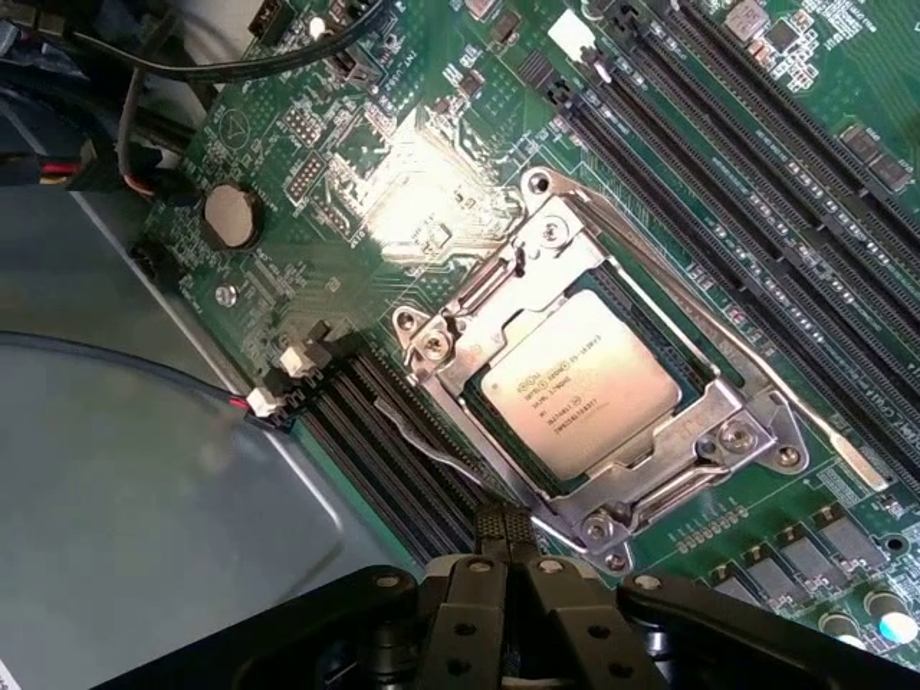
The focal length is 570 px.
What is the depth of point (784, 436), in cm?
13.7
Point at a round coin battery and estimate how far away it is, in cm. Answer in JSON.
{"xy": [230, 216], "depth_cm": 18.0}
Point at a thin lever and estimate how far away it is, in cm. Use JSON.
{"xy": [847, 456], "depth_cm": 13.4}
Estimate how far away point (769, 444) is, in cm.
13.6
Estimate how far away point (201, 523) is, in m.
0.155
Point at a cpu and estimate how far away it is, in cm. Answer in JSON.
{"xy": [582, 377], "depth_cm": 14.7}
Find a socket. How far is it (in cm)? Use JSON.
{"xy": [430, 345], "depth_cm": 16.3}
